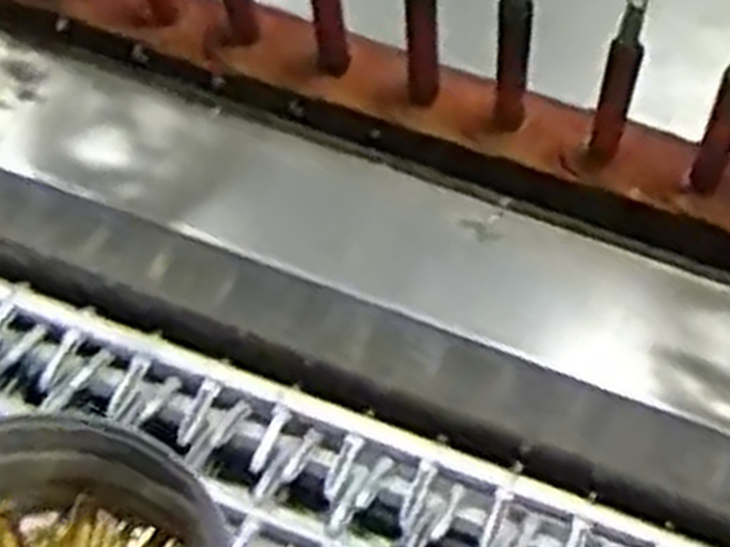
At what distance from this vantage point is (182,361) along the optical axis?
0.789 metres

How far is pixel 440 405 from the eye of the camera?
0.764m

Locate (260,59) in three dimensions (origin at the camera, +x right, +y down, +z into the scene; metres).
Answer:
(-0.058, -0.120, 0.719)

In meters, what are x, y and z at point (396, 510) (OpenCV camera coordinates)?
(0.019, 0.138, 0.746)

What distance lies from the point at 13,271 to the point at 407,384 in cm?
25.9

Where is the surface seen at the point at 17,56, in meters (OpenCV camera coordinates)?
(-0.207, -0.130, 0.780)

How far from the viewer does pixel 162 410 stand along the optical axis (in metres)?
0.776

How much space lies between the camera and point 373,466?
749mm

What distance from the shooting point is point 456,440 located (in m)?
0.756

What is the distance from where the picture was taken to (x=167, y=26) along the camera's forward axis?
0.745m

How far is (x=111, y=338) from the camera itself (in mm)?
796

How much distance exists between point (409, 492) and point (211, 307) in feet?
0.618

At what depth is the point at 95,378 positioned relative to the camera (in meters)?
0.789

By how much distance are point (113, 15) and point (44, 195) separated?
0.440 ft

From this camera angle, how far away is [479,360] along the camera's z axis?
2.535 feet

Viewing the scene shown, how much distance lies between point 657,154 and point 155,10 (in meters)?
0.298
